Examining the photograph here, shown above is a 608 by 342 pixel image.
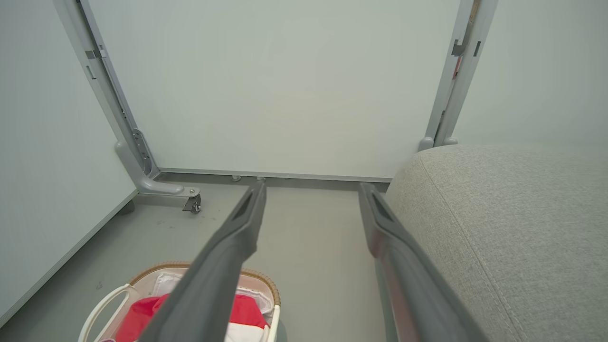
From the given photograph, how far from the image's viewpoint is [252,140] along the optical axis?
77.1 cm

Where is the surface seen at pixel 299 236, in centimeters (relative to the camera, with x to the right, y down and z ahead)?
(-1.1, 19.7, 69.0)

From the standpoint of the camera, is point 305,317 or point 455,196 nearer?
point 455,196

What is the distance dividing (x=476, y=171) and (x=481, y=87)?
1.310 ft

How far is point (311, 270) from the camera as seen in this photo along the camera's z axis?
601 millimetres

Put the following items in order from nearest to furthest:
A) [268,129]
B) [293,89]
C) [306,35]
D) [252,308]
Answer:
[252,308]
[306,35]
[293,89]
[268,129]

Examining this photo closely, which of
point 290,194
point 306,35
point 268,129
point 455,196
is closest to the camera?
point 455,196

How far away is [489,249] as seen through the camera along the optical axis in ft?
0.821

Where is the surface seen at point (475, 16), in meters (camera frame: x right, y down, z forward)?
(0.410, -0.367, 0.534)

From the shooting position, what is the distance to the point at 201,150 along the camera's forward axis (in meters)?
0.815

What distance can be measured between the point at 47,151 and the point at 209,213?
1.415ft

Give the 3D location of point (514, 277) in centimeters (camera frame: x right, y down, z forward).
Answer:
(20.6, 10.5, 21.9)

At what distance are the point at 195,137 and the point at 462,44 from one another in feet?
2.692

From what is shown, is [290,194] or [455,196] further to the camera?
[290,194]

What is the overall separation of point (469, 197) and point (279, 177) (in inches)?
24.39

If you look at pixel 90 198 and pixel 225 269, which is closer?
pixel 225 269

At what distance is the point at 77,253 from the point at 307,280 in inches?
26.67

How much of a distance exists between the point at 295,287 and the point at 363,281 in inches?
6.59

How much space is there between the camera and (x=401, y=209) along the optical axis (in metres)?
0.409

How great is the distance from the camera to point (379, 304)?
1.717 ft

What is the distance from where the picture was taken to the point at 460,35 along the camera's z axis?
55.4 cm

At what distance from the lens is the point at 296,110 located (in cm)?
70.1

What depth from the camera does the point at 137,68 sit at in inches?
26.62
